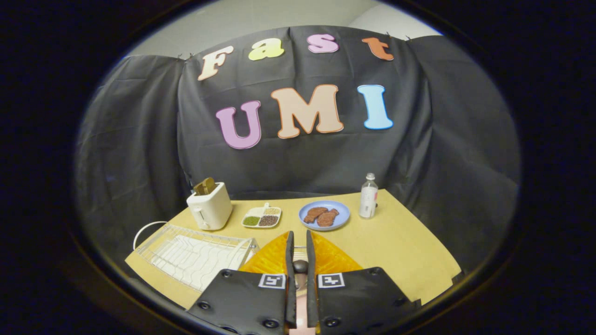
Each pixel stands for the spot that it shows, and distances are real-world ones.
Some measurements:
As the crow flies, pixel (302,74) to pixel (199,153) is 35.2 in.
The distance from the camera to pixel (251,90) is 29.4 in.
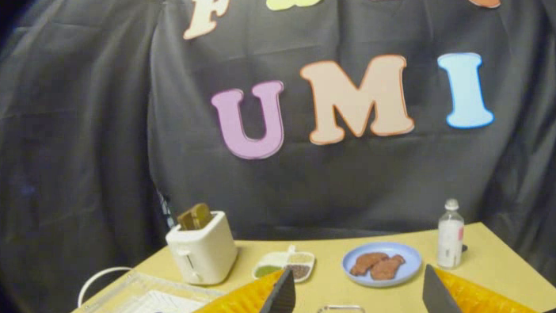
As the crow flies, pixel (497,160) to pixel (443,26) is 23.6 in.
The distance from the camera to pixel (463,253) is 19.3 in.
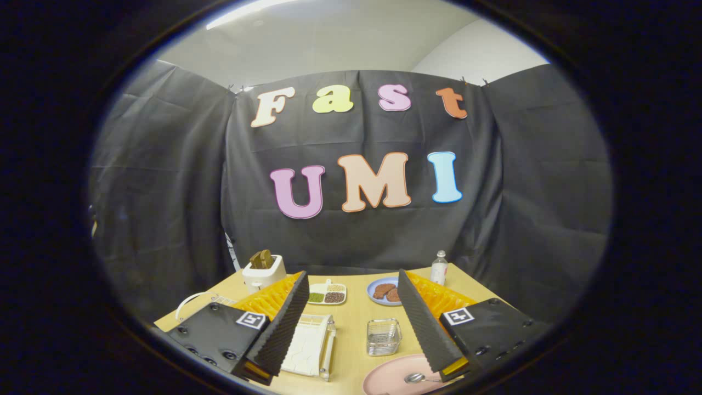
As the crow flies, pixel (384,320) to pixel (463,292) is 15.4 in.
The distance from the camera to pixel (207,157) is 33.1 in.
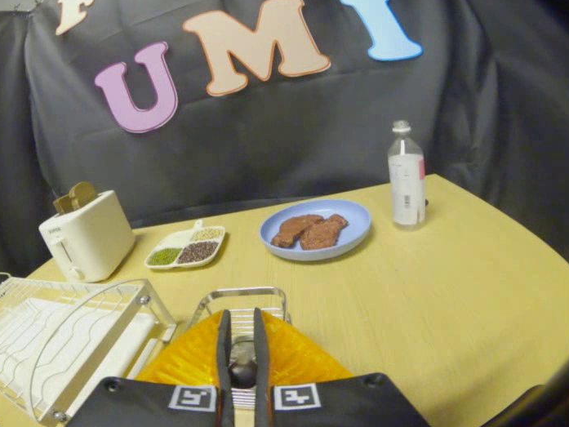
As the crow flies, pixel (272,19) to pixel (138,167) is 27.3 in.
The distance from the camera to pixel (303,64) is 24.8 in.
